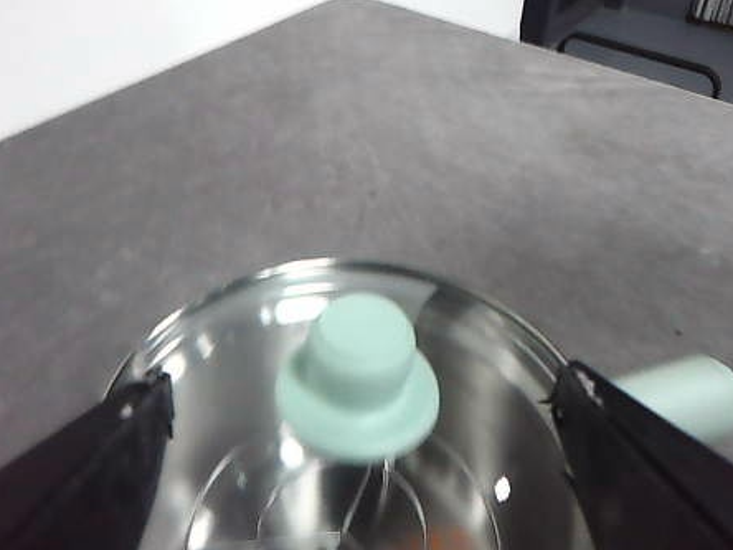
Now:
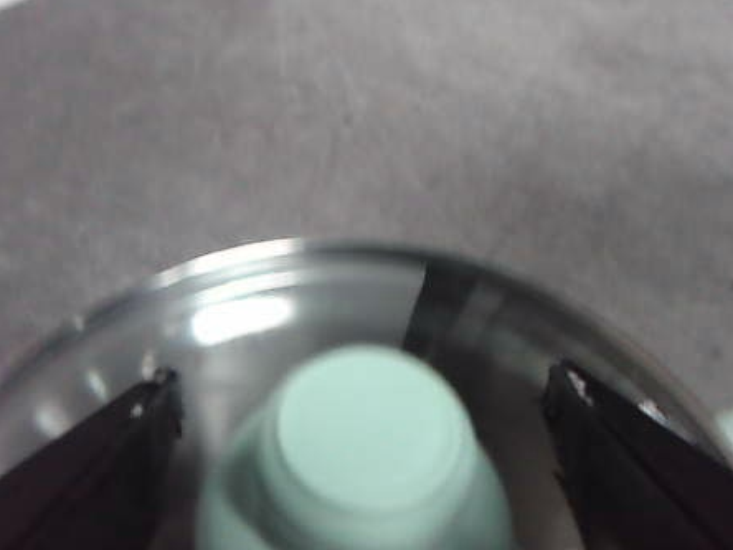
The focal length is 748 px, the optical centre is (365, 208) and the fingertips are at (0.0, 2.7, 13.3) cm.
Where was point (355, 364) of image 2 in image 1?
[362, 304]
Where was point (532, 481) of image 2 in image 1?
[477, 430]
